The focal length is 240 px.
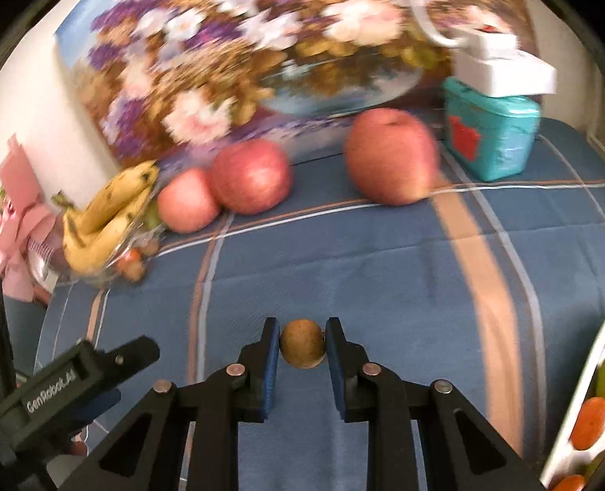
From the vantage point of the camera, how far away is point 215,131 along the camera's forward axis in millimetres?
236

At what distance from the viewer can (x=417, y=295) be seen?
13.5cm

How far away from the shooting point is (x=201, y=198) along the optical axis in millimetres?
223

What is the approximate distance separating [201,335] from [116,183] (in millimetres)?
183

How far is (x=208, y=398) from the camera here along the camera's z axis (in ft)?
0.19

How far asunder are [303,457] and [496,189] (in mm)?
258

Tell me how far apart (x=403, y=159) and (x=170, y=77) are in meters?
0.25

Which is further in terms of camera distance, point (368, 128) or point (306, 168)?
point (306, 168)

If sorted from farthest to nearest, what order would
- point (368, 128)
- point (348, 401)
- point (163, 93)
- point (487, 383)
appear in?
point (163, 93), point (368, 128), point (487, 383), point (348, 401)

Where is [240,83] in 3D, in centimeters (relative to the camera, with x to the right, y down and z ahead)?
(-6.2, -16.7, 19.9)

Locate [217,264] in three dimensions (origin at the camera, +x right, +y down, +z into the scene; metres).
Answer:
(-0.077, 0.016, 0.206)

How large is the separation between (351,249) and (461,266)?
3.15 inches

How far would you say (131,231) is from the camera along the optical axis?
0.21 meters

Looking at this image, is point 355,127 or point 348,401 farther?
point 355,127

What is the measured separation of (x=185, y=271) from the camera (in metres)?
0.21

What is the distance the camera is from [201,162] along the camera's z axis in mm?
262

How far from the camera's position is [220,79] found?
193 millimetres

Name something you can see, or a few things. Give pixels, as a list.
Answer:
- teal box [492, 128]
